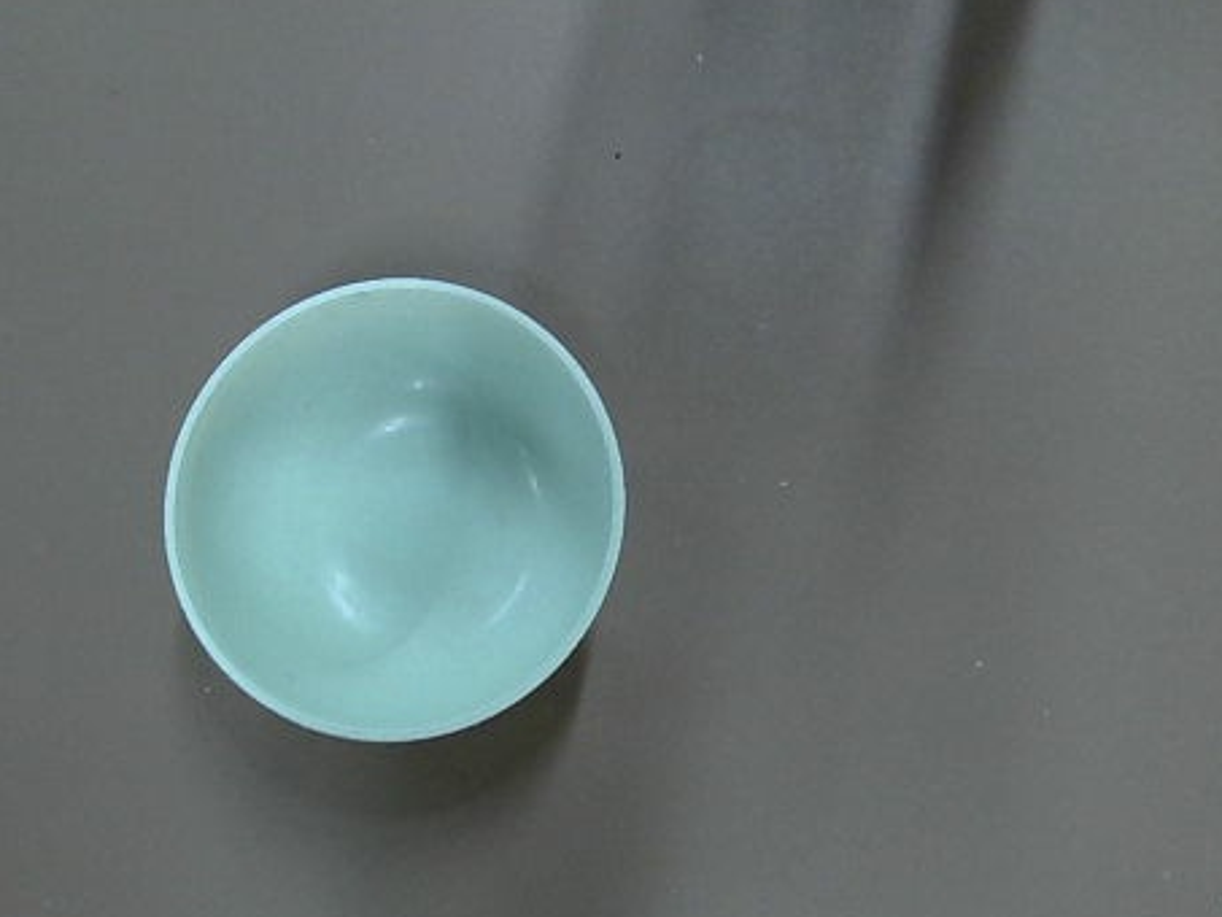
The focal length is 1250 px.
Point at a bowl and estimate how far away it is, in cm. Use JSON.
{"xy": [397, 470], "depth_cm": 41.4}
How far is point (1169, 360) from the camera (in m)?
0.398
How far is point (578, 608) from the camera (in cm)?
35.6
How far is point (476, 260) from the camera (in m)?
0.426
